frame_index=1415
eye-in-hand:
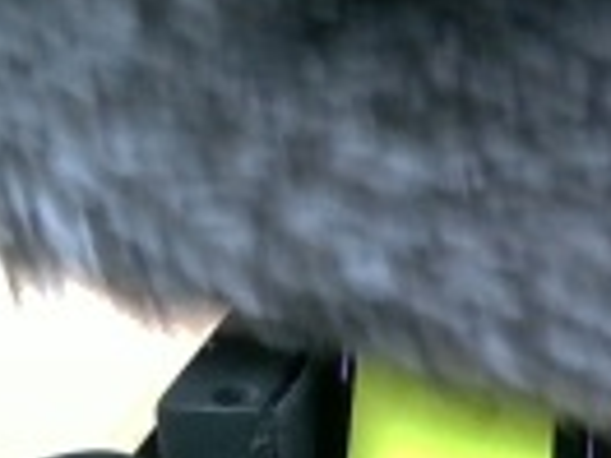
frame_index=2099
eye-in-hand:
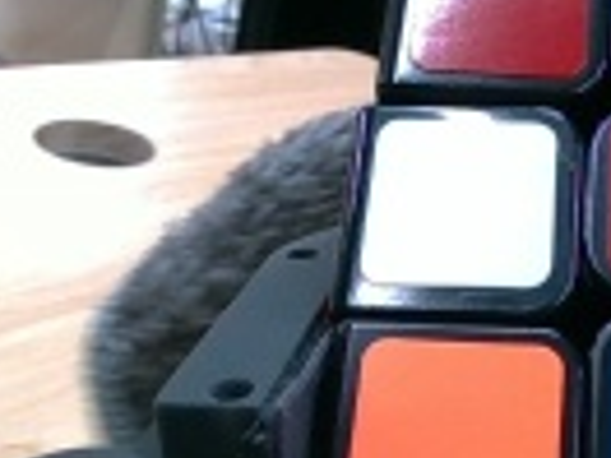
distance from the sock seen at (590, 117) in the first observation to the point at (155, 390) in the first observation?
It's about 5.7 inches.
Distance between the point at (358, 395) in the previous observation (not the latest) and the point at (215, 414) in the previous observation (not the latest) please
Around 0.5 inches, point to point.
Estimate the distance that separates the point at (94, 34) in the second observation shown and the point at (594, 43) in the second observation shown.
Approximately 76.1 inches.
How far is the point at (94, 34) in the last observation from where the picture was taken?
Depth: 77.0 inches.
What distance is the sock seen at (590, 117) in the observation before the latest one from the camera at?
About 2.7 inches from the camera.
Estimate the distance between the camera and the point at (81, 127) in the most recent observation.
I'd say 19.2 inches.
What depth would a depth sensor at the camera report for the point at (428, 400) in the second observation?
3.2 inches or so.
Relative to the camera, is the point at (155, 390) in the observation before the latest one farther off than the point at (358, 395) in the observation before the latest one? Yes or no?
yes
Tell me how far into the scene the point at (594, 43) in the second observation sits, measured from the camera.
Roughly 3.6 inches from the viewpoint.
